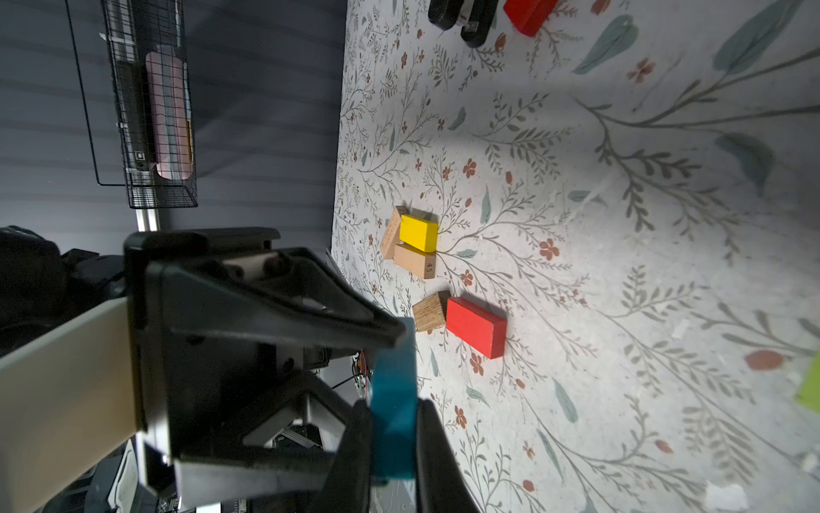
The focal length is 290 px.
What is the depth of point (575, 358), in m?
0.184
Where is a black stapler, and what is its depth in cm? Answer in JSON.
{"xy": [479, 26], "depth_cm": 23.8}
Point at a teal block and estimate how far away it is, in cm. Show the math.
Pixel: (395, 399)
Opposite edges: (370, 399), (417, 399)
Span in pixels = 417 − 370 = 47 px
Real span ≈ 1.4 cm
Distance from the camera = focal length × real span ÷ span in pixels = 290 × 1.4 ÷ 47 = 8.6 cm
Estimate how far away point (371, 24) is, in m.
0.458
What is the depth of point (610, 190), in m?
0.163
